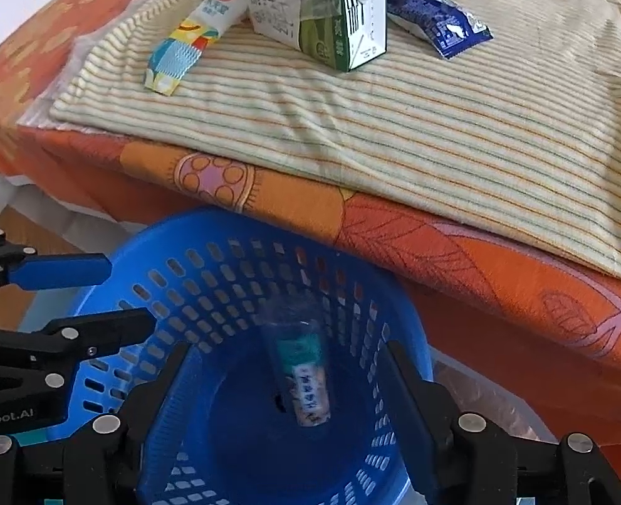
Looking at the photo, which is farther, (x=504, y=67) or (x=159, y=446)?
(x=504, y=67)

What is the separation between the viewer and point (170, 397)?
0.08m

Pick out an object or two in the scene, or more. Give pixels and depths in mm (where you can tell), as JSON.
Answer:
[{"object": "green milk carton", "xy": [316, 11], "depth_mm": 203}, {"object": "blue packet", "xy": [441, 17], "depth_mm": 228}, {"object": "colourful wrapper", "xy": [191, 39], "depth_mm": 253}, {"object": "blue slotted basket", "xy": [235, 223]}, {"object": "clear plastic bottle", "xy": [299, 378]}]

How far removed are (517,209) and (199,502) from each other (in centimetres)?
33.3

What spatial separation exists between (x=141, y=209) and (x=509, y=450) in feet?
1.22

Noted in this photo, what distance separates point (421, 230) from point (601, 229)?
0.10m

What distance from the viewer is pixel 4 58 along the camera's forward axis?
0.47 metres

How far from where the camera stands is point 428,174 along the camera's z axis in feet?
0.63

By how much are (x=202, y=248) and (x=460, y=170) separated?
19.8 cm

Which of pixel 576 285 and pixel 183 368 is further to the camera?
pixel 576 285

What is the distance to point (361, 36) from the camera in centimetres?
21.2

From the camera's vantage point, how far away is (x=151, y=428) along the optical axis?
0.232 ft

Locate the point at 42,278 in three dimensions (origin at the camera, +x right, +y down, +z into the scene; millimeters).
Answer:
(-136, 14, 162)

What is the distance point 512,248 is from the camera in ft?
0.56

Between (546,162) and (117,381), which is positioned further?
(117,381)

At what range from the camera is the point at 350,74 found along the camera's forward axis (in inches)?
9.08

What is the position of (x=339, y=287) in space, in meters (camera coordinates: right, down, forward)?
(0.022, 0.026, 0.288)

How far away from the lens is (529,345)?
0.625 ft
